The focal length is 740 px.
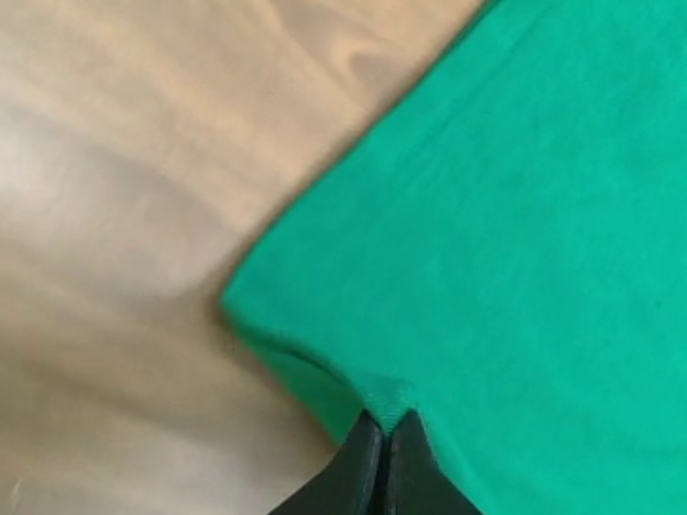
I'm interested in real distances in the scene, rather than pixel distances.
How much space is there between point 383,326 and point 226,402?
0.051m

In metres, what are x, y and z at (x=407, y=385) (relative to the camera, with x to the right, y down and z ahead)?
(0.020, 0.039, 0.221)

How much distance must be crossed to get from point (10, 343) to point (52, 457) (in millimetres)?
28

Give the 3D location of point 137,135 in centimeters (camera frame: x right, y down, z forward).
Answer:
(-4.9, -2.9, 18.6)

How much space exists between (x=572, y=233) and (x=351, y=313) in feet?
0.291

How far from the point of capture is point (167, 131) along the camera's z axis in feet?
0.621

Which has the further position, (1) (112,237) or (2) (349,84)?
(2) (349,84)

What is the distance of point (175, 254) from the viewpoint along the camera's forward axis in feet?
0.624

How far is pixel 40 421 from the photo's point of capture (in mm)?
176

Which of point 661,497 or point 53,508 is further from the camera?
point 661,497

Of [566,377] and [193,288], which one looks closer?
[193,288]

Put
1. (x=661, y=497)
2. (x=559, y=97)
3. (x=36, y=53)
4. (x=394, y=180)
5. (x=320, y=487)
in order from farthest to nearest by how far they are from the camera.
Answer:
1. (x=661, y=497)
2. (x=559, y=97)
3. (x=394, y=180)
4. (x=36, y=53)
5. (x=320, y=487)

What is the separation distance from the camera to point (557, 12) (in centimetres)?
24.7

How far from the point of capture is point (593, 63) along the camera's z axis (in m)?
0.254

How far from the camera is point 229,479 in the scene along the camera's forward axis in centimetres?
19.6

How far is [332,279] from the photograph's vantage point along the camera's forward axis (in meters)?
0.210

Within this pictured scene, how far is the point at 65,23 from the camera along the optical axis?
0.179m

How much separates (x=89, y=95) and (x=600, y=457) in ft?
0.668

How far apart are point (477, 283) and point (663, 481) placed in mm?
124

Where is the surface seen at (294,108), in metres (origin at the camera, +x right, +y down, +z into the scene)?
(-0.012, -0.039, 0.204)

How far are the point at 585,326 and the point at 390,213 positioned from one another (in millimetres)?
88

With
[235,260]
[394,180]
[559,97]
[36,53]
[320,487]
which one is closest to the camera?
[320,487]

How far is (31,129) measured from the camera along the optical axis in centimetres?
17.6
